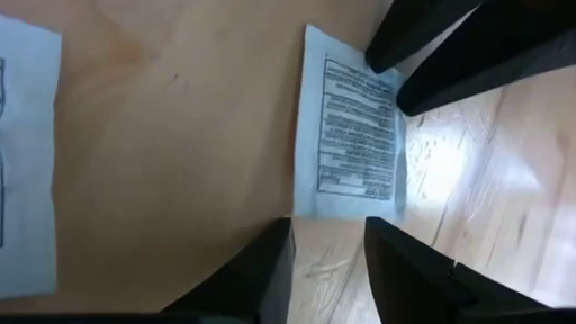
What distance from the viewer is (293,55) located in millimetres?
101

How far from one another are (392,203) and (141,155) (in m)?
0.086

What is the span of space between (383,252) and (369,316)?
0.049 m

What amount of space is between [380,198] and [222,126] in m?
0.063

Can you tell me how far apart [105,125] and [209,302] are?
4.1 cm

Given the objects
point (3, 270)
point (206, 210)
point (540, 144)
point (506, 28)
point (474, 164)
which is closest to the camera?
point (3, 270)

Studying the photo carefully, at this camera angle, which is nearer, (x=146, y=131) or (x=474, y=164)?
(x=146, y=131)

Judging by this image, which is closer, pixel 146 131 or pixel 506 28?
pixel 146 131

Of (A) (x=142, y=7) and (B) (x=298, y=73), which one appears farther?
(B) (x=298, y=73)

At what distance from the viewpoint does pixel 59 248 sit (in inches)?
2.77

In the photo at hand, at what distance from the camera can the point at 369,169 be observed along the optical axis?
0.121m

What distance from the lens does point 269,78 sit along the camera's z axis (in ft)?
0.317

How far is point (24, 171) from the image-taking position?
6.6 cm

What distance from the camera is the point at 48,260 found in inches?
2.72

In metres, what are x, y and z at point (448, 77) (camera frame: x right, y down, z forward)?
(0.052, -0.028, 0.119)

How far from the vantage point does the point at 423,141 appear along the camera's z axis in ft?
0.456

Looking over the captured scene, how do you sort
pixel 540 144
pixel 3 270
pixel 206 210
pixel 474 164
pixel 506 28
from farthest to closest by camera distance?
pixel 540 144
pixel 474 164
pixel 506 28
pixel 206 210
pixel 3 270

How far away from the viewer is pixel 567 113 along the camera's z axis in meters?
0.230

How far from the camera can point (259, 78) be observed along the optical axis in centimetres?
9.5

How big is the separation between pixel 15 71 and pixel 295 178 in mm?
65

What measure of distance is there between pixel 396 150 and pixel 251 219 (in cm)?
6.2

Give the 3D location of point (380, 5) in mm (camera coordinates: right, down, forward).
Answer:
(30, -51, 120)

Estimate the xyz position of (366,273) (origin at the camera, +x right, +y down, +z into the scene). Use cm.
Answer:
(2.7, 3.8, 12.3)
